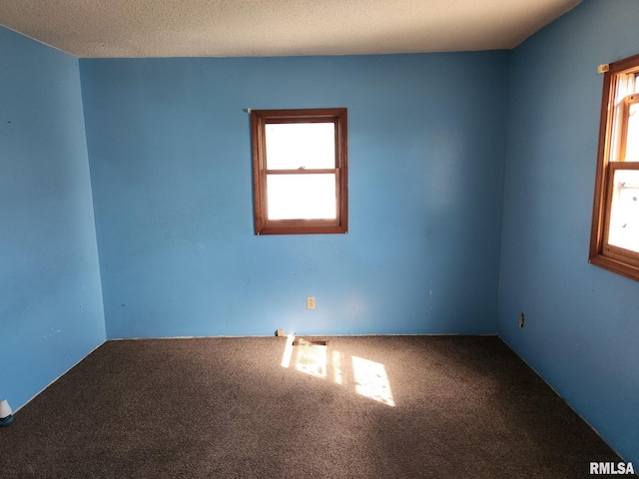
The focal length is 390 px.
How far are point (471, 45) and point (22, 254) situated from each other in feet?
11.6

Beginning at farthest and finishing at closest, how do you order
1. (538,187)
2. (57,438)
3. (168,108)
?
(168,108)
(538,187)
(57,438)

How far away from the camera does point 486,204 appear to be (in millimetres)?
3311

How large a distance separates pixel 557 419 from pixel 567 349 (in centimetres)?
42

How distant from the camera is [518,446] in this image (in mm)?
2049

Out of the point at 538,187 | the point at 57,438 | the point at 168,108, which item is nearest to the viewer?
the point at 57,438

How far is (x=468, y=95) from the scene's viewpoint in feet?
10.5

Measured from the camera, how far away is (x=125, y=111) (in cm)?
324

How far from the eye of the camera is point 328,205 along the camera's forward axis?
3.41 metres

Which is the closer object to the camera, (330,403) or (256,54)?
(330,403)

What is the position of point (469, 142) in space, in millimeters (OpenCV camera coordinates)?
(1251, -810, 3236)

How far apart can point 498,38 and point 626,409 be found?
2.50 m

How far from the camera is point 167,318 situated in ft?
11.5

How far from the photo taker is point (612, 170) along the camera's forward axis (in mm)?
2049

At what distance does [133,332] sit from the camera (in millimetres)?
3533

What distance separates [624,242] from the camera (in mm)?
2006

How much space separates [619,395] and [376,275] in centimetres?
186

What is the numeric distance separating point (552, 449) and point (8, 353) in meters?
3.19

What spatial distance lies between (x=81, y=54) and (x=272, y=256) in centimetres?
221

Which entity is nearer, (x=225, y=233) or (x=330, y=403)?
(x=330, y=403)

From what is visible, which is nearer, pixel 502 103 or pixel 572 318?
pixel 572 318

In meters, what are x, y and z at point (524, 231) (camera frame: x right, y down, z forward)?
(1.56, -0.06, 2.96)

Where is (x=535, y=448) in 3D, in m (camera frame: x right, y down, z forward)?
(1.13, 1.09, 2.03)
